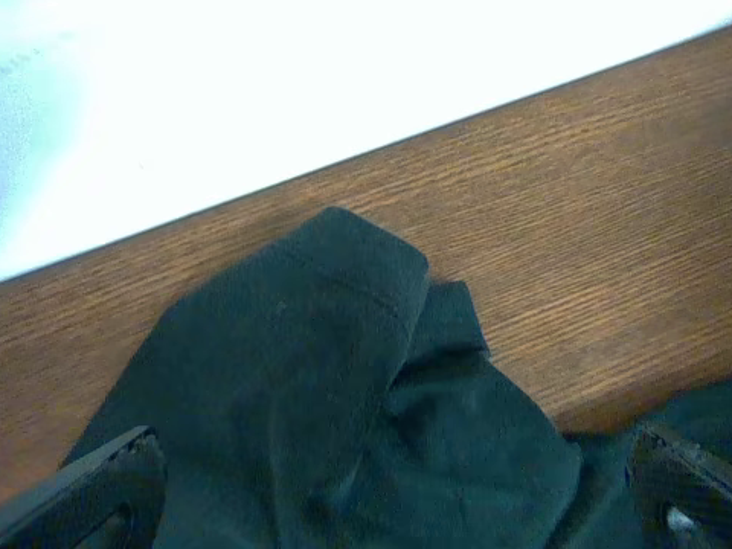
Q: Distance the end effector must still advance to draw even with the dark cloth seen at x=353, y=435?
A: 6.3 centimetres.
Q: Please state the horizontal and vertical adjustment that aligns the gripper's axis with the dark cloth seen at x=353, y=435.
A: Left: 1.6 centimetres; down: 5.7 centimetres.
